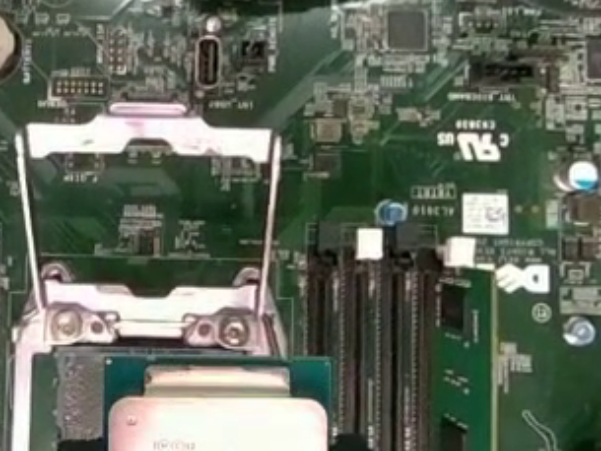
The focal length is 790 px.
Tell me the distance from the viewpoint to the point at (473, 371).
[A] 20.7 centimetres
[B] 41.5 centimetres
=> [A]
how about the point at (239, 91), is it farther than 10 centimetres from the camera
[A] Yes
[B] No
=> [A]
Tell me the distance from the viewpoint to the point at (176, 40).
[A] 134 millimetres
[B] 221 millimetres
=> [B]
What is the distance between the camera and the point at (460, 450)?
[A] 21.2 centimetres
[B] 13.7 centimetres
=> [A]
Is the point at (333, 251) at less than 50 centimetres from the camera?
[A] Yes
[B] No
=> [A]
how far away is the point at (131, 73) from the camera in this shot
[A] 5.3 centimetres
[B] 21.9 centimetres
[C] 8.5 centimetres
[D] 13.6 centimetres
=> [B]
